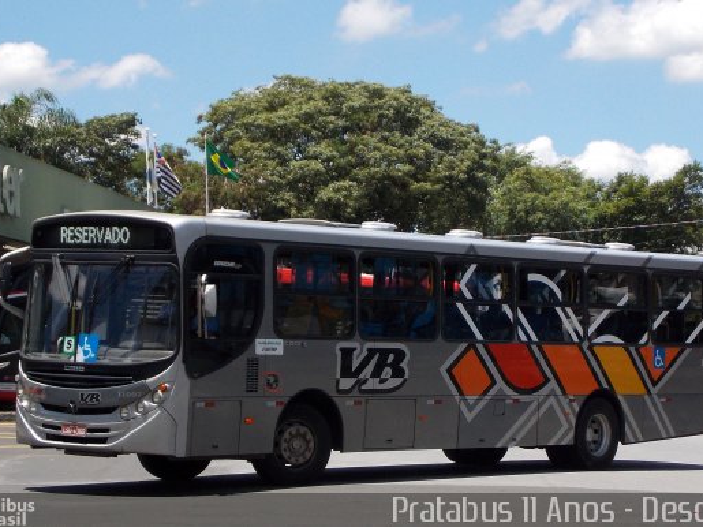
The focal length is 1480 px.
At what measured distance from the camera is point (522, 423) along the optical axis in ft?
64.0

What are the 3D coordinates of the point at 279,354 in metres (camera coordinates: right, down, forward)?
(-0.80, 1.01, 16.43)

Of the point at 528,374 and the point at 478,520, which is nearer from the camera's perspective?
the point at 478,520

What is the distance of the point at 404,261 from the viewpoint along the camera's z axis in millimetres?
18086

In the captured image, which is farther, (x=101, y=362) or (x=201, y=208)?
(x=201, y=208)

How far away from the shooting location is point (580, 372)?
20.3 meters

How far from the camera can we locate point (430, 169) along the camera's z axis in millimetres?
62958

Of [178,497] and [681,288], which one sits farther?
[681,288]

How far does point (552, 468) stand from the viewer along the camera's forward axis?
67.5 feet

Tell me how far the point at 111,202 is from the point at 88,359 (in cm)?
2636

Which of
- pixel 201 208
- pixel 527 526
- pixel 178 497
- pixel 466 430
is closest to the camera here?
pixel 527 526

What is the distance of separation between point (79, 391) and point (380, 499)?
3.31 metres

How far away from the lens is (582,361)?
66.6 ft

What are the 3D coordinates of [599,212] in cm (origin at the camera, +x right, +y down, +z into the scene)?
(1335, -275, 7951)

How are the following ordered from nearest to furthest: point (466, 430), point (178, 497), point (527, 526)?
1. point (527, 526)
2. point (178, 497)
3. point (466, 430)

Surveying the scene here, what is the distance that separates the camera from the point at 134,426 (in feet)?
49.8

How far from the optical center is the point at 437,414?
18.3 meters

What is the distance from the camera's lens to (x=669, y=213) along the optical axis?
79701 millimetres

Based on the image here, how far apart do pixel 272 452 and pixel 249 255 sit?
217 cm

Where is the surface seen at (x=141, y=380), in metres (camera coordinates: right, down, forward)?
(-2.15, 1.20, 15.22)

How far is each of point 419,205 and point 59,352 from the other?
47317 millimetres

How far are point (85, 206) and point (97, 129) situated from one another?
33753 millimetres

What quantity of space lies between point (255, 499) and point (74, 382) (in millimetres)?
2318
